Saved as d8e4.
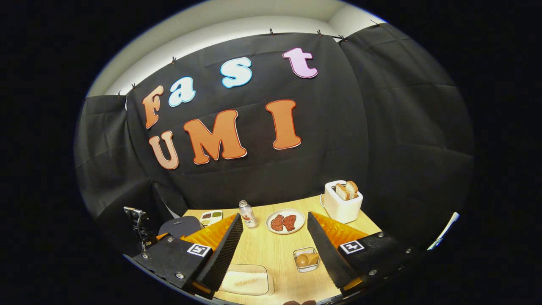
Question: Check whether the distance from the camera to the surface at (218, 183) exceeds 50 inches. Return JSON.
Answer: {"answer": false}

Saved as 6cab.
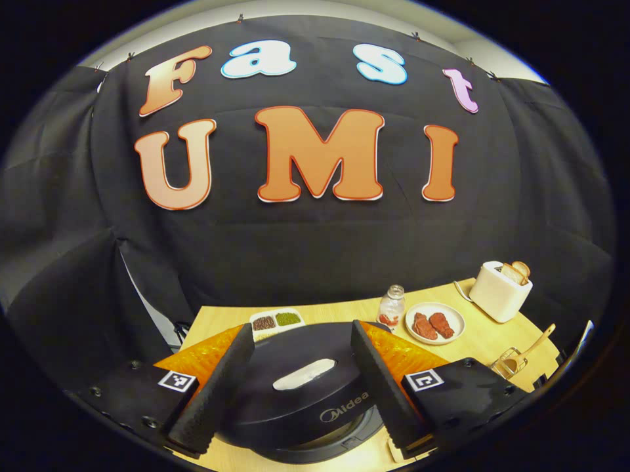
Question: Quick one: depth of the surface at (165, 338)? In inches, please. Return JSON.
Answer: {"answer_in": 27.9}

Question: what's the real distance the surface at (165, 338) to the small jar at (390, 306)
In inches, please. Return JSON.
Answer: {"answer_in": 39.5}

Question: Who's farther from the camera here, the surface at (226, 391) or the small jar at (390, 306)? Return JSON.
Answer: {"answer": "small jar at (390, 306)"}

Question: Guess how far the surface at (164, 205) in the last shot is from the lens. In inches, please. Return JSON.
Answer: {"answer_in": 21.6}

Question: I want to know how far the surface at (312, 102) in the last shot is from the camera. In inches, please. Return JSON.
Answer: {"answer_in": 18.6}

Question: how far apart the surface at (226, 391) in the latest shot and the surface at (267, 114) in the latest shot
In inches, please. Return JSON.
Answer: {"answer_in": 24.2}

